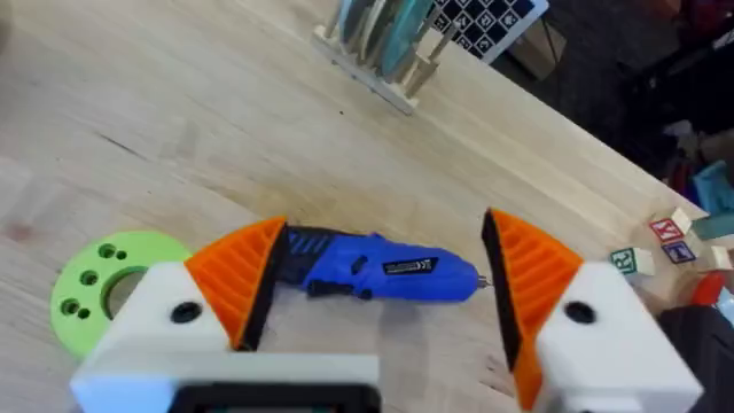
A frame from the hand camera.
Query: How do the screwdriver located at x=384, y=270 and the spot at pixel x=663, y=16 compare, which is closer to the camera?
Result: the screwdriver located at x=384, y=270
